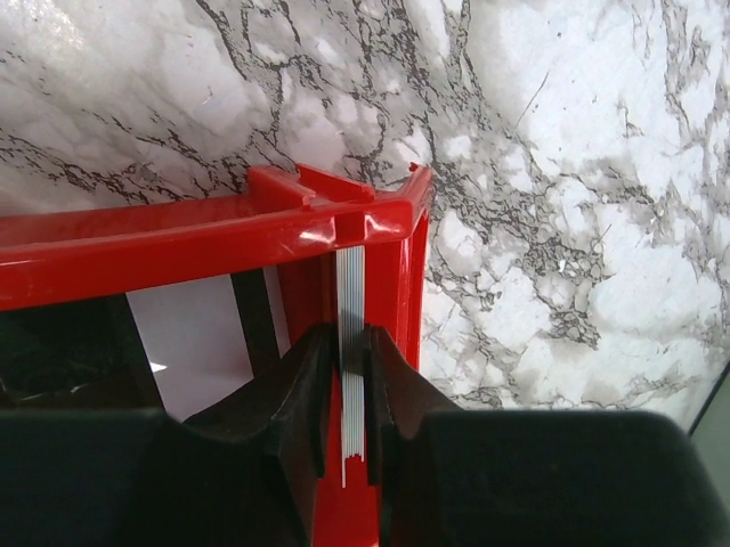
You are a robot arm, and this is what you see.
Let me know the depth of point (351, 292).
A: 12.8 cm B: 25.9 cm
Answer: A: 12.8 cm
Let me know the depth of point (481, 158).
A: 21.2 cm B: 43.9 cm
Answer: A: 21.2 cm
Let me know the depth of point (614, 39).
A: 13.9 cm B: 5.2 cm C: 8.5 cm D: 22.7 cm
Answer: D: 22.7 cm
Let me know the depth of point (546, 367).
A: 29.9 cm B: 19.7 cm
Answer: A: 29.9 cm
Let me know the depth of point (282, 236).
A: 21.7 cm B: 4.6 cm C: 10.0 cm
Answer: C: 10.0 cm
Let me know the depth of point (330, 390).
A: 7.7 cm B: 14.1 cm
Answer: B: 14.1 cm
